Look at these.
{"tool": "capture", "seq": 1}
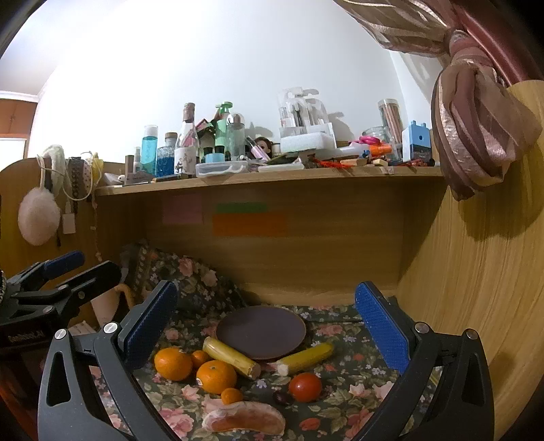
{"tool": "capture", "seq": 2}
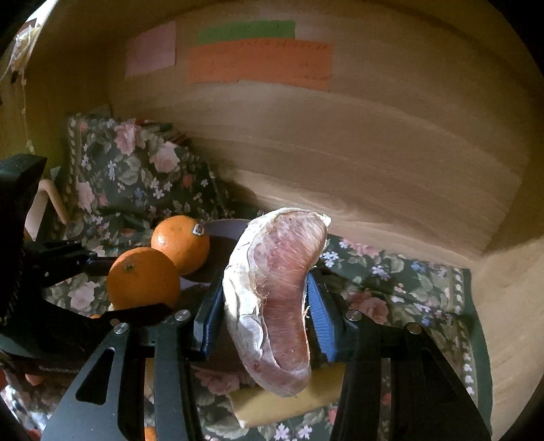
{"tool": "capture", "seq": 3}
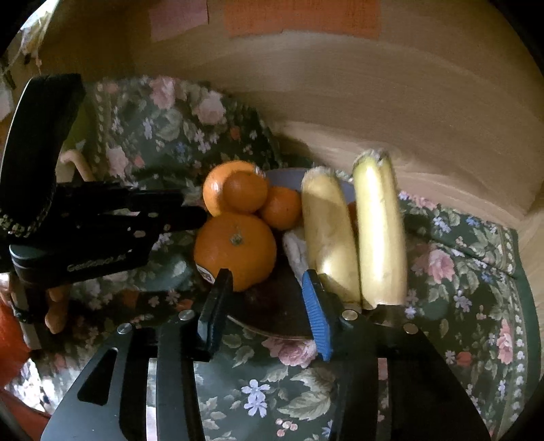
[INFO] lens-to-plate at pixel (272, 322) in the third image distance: 14.2 cm
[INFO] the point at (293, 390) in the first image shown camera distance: 22.8 cm
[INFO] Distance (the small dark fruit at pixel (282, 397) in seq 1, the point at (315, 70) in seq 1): 73.9 cm
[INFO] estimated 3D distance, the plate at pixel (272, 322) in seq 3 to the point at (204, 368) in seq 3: 6.4 cm
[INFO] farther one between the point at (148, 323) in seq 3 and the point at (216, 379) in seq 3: The point at (148, 323) in seq 3
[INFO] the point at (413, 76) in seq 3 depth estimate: 14.9 cm
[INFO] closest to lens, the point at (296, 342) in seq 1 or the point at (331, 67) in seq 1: The point at (296, 342) in seq 1
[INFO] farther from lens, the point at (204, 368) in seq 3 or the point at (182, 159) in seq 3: The point at (182, 159) in seq 3
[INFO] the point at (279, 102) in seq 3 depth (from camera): 26.0 cm
